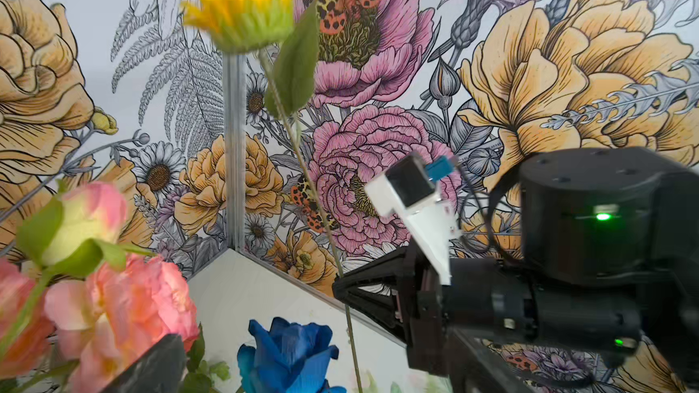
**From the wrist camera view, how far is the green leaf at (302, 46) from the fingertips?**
roughly 17.1 centimetres

